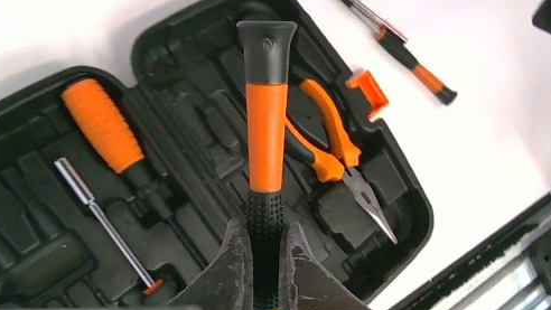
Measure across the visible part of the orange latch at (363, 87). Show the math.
Real size ≈ 3.9 cm
Opposite edges: (355, 74), (379, 110)
Apparent size = √((379 − 355)² + (110 − 74)²) = 43 px
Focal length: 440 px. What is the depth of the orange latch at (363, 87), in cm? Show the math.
Distance = focal length × real size / apparent size = 440 × 3.9 / 43 = 39.9 cm
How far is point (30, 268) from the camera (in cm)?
26.7
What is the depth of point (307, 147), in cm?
33.7
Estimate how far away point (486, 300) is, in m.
0.407
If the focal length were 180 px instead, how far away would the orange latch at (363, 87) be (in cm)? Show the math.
Distance = focal length × real size / apparent size = 180 × 3.9 / 43 = 16.3 cm
